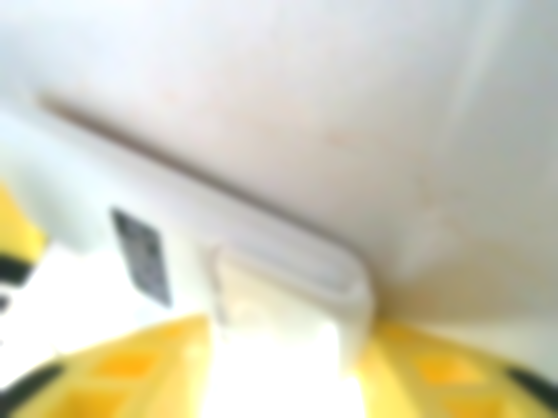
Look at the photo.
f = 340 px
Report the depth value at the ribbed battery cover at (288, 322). 3.0 inches
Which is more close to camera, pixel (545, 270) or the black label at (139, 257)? pixel (545, 270)
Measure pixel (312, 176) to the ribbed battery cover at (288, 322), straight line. 1.3 inches
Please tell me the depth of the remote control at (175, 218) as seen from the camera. 3.2 inches
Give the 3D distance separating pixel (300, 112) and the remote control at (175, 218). 1.5 inches
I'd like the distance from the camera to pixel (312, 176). 2.9 inches
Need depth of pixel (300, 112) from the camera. 2.6 inches
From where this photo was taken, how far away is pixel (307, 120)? 2.6 inches
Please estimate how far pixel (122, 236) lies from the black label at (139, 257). 0.3 inches
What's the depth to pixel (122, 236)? 3.8 inches
